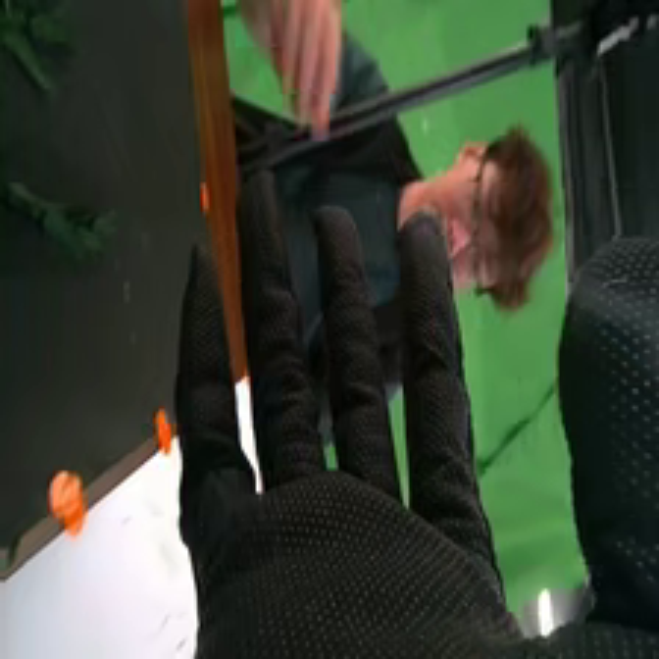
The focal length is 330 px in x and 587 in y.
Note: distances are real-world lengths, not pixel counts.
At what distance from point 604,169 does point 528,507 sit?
6.547ft

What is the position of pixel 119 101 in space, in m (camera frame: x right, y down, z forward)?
(-0.154, -0.092, 0.238)

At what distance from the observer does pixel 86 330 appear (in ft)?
0.622

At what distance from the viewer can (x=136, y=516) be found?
214mm

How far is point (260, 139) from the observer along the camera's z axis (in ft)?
1.683

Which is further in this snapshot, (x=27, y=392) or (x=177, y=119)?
(x=177, y=119)

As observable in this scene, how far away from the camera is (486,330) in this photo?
137.8cm

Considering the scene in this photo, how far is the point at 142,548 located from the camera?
0.709ft

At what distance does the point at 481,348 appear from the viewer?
1.375 metres

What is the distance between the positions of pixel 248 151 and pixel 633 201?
304.3cm

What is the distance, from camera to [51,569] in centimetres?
15.7

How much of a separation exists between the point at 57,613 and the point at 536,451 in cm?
152.6

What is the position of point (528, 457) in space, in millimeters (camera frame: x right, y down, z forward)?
(788, 296, 1332)

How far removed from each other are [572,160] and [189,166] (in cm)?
297.8

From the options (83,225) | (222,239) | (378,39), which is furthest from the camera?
(378,39)

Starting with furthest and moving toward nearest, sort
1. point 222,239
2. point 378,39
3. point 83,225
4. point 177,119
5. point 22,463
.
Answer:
point 378,39, point 222,239, point 177,119, point 83,225, point 22,463

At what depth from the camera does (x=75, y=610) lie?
6.55 inches

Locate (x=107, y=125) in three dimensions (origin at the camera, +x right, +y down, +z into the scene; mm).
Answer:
(-153, -77, 224)

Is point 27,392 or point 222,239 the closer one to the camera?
point 27,392

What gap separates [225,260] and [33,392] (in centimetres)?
25.3

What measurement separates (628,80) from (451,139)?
82.76 inches

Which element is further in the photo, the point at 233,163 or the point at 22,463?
the point at 233,163

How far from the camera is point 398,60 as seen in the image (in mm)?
1293
